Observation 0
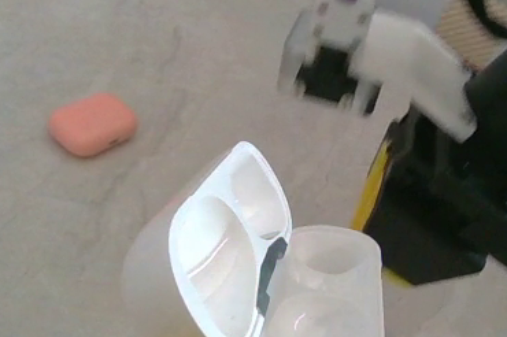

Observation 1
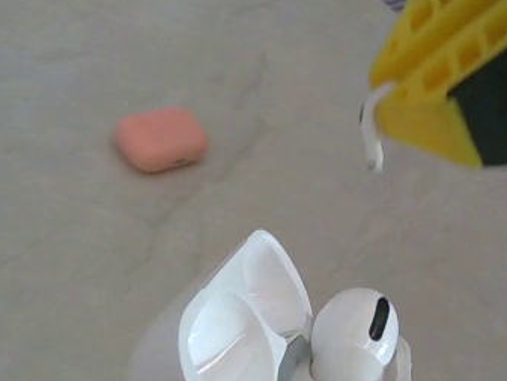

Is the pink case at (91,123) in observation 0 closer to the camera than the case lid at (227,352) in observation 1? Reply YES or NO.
NO.
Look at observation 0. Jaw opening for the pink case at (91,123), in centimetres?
6.1 centimetres.
